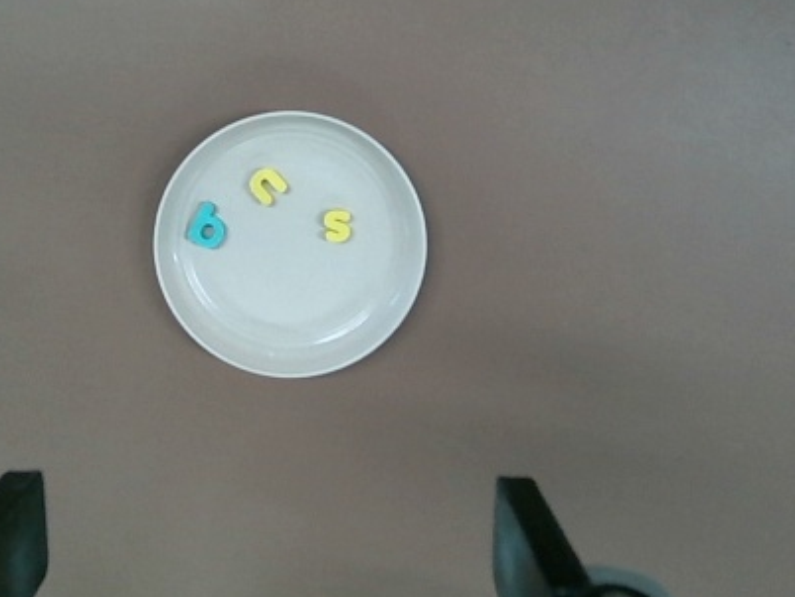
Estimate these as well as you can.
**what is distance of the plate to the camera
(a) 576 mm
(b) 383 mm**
(a)

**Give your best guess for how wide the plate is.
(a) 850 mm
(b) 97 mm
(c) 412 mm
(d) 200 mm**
(d)

